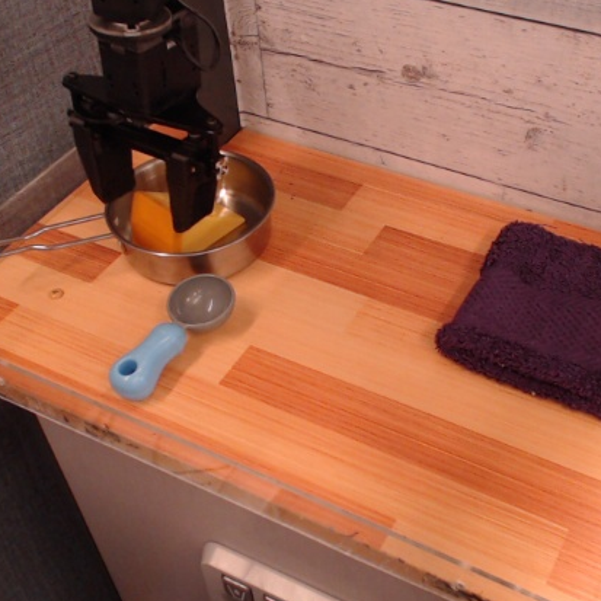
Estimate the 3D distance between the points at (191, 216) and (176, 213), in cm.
0.8
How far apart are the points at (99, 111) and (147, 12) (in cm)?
8.1
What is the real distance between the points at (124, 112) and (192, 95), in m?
0.04
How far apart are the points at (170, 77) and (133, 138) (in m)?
0.04
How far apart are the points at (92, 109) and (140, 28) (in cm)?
7.2
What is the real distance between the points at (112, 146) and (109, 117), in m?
0.02
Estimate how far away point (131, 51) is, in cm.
43.3
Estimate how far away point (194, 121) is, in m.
0.45
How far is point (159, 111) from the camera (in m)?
0.46
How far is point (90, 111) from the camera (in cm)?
48.0
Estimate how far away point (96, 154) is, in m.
0.49
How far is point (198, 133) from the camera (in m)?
0.45
